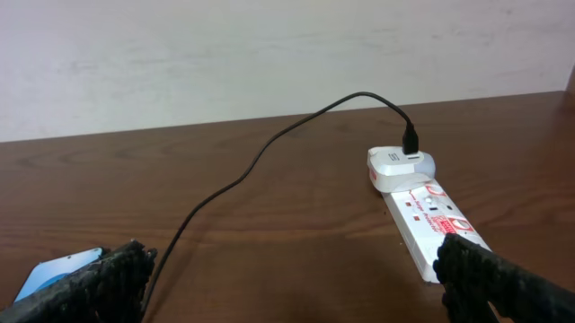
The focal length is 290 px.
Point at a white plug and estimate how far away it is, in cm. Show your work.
Location: (400, 171)
Edge pixels: (369, 169), (435, 169)
Span in pixels = 435 - 369 = 66 px
Real span ≈ 7.1 cm
Depth = focal length × real span / span in pixels = 290 × 7.1 / 66 = 31.2 cm
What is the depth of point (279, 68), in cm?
57.0
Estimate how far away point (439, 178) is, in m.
0.386
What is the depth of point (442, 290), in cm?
25.3
